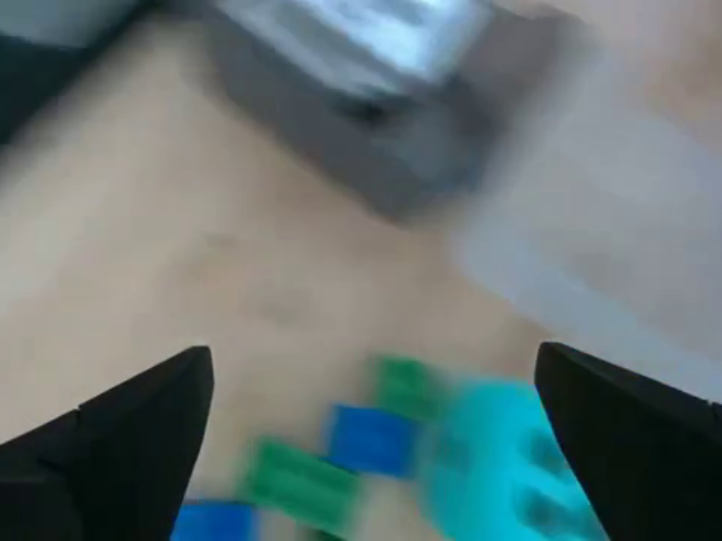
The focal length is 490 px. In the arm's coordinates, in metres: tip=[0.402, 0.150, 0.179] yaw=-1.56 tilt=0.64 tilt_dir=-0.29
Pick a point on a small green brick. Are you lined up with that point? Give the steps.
Small green brick: pixel (295, 483)
Where the gripper would land if it went straight down: (279, 386)
Error right in the image ≈ 0.007 m
Error up in the image ≈ -0.050 m
Image right, in the arm's axes = (cos(yaw), sin(yaw)) = (cos(-1.56), sin(-1.56)) = (0.011, -1.000)
Image up, in the arm's axes = (-sin(yaw), cos(yaw)) = (1.000, 0.011)
Move = error right * image right + error up * image up = 0.007 * (0.011, -1.000) + (-0.050) * (1.000, 0.011) = (-0.050, -0.008) m
Target = tip + move = (0.402, 0.150) + (-0.050, -0.008) = (0.352, 0.142) m
Distance to move = sqrt((-0.050)^2 + (-0.008)^2) = 0.051 m
Lined up (within 0.02 m)? 0.051 >= 0.02, so no
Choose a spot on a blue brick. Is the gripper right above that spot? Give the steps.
Blue brick: pixel (372, 435)
Where the gripper would land if it went straight down: (279, 386)
Error right in the image ≈ 0.049 m
Error up in the image ≈ -0.027 m
Image right, in the arm's axes = (cos(yaw), sin(yaw)) = (cos(-1.56), sin(-1.56)) = (0.011, -1.000)
Image up, in the arm's axes = (-sin(yaw), cos(yaw)) = (1.000, 0.011)
Move = error right * image right + error up * image up = 0.049 * (0.011, -1.000) + (-0.027) * (1.000, 0.011) = (-0.026, -0.049) m
Target = tip + move = (0.402, 0.150) + (-0.026, -0.049) = (0.376, 0.101) m
Distance to move = sqrt((-0.026)^2 + (-0.049)^2) = 0.055 m
Lined up (within 0.02 m)? 0.055 >= 0.02, so no
